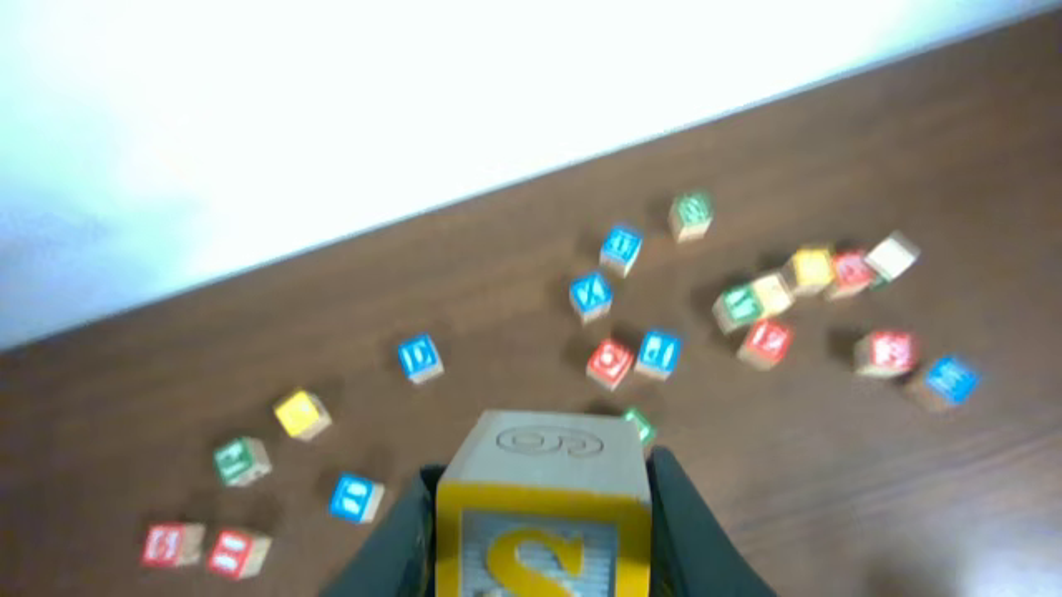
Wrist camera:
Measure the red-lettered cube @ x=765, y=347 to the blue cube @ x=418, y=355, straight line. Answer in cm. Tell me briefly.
Straight-line distance, the red-lettered cube @ x=765, y=347 to the blue cube @ x=418, y=355: 30.9 centimeters.

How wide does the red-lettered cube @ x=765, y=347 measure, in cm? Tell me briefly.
From the image, the width of the red-lettered cube @ x=765, y=347 is estimated at 3.5 centimeters.

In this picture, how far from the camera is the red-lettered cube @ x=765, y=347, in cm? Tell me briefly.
The distance between the lens and the red-lettered cube @ x=765, y=347 is 47.1 centimeters.

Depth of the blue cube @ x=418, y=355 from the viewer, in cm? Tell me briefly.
The camera is separated from the blue cube @ x=418, y=355 by 49.2 centimeters.

